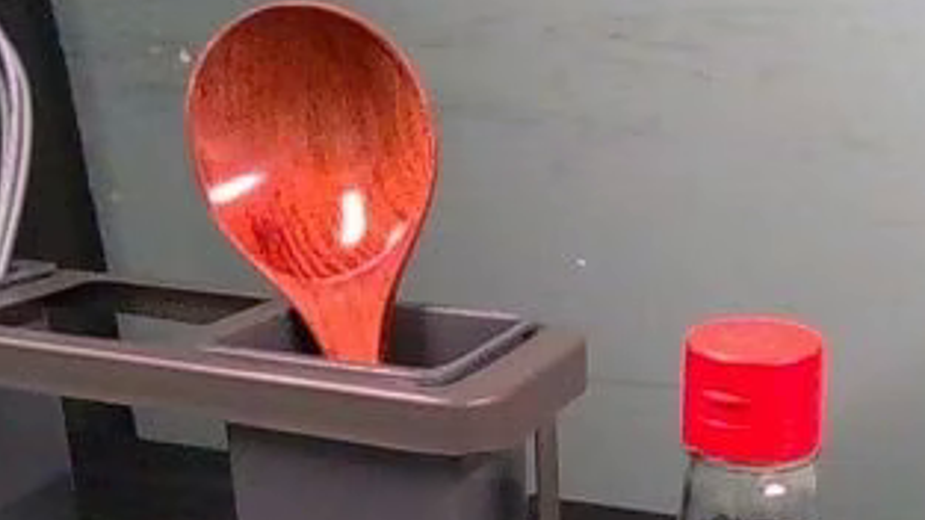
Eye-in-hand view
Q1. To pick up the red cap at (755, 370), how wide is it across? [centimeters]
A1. 2.7

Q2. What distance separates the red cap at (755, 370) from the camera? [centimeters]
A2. 22.3

